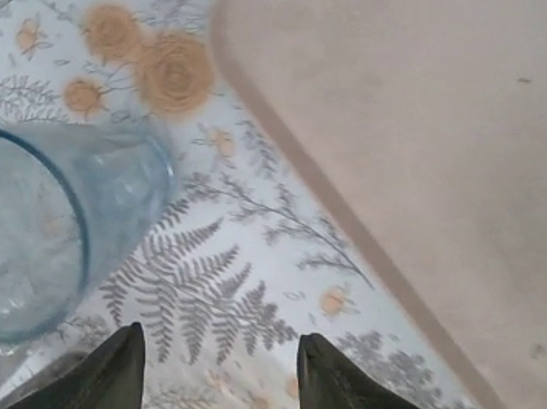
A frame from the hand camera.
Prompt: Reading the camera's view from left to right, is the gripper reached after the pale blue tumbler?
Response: yes

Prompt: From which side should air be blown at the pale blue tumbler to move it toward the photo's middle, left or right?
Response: left

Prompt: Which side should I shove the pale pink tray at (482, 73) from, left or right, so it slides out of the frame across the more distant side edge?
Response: right

